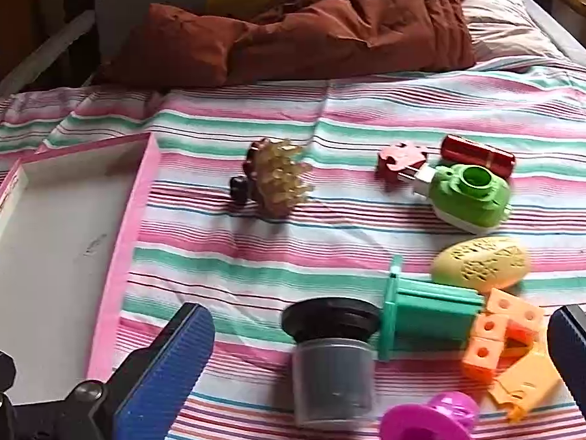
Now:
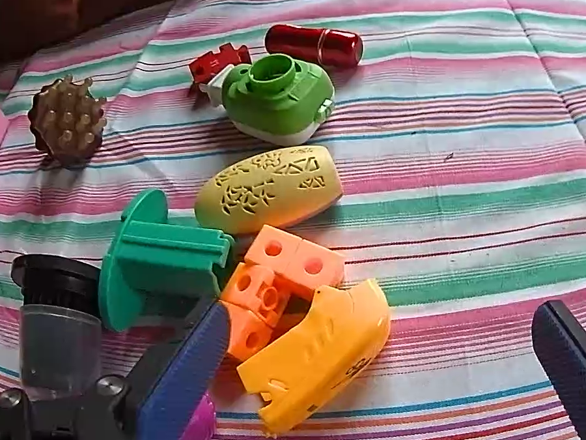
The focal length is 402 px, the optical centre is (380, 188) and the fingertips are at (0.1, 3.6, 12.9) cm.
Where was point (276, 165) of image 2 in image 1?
[494, 249]
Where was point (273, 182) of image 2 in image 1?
[495, 260]
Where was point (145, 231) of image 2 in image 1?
[417, 286]
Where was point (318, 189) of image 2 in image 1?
[520, 268]
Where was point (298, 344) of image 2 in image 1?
[542, 361]
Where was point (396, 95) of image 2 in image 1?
[541, 205]
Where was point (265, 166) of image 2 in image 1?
[487, 249]
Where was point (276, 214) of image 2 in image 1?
[496, 282]
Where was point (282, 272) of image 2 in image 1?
[512, 319]
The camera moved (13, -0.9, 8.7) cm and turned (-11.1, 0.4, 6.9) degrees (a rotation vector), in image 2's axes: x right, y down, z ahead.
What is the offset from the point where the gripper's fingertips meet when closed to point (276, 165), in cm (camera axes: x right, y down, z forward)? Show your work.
Same point in image 1: (494, 249)
Lens distortion: small
With the camera's turn undone = (494, 249) rotated by (11.1, -0.4, -6.9) degrees = (492, 157)
Shift in x = 492 - 276 = 216 px
Pixels from centre = 492 - 380 = 112 px
Depth = (focal length * move right - pixels from centre * move ahead) / shift = (402 * 13 - 112 * 8.7) / 216 = (5226 - 974.4) / 216 = 4251.6 / 216 = 19.7 cm
Right of the camera = (x - centre x) * depth / focal length = (276 - 380) * 19.7 / 402 = -5.1 cm
Down from the camera = (y - centre y) * depth / focal length = (165 - 188) * 19.7 / 402 = -1.1 cm
Offset = (right, down, depth) - fingertips = (-5.1, -1.1, 19.7) - (0.1, 3.6, 12.9) = (-5.2, -4.7, 6.8) cm
Between the fingers? no
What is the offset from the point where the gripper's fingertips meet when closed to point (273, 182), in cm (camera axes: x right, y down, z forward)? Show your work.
Same point in image 1: (495, 260)
Lens distortion: small
With the camera's turn undone = (495, 260) rotated by (11.1, -0.4, -6.9) degrees = (494, 168)
Shift in x = 494 - 273 = 221 px
Pixels from centre = 494 - 380 = 114 px
Depth = (focal length * move right - pixels from centre * move ahead) / shift = (402 * 13 - 114 * 8.7) / 221 = (5226 - 991.8) / 221 = 4234.2 / 221 = 19.2 cm
Right of the camera = (x - centre x) * depth / focal length = (273 - 380) * 19.2 / 402 = -5.1 cm
Down from the camera = (y - centre y) * depth / focal length = (182 - 188) * 19.2 / 402 = -0.3 cm
Offset = (right, down, depth) - fingertips = (-5.1, -0.3, 19.2) - (0.1, 3.6, 12.9) = (-5.2, -3.9, 6.3) cm
Between the fingers? no
